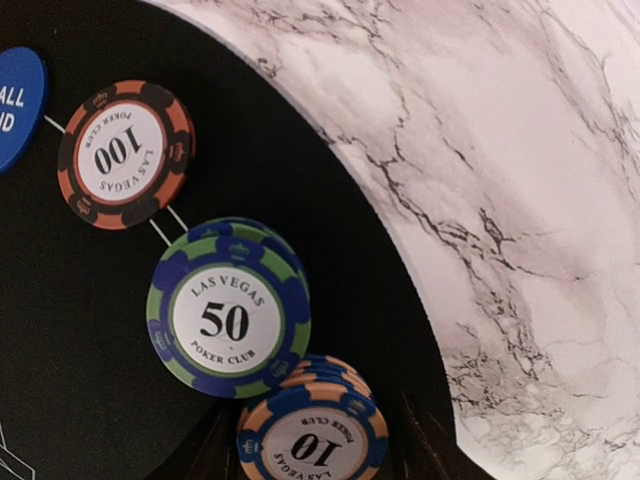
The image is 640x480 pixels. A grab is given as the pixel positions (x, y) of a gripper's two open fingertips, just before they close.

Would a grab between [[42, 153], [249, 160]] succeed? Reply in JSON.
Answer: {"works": true}

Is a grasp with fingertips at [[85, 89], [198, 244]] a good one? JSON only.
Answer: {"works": false, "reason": "blocked"}

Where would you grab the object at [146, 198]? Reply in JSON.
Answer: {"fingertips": [[88, 257], [188, 67]]}

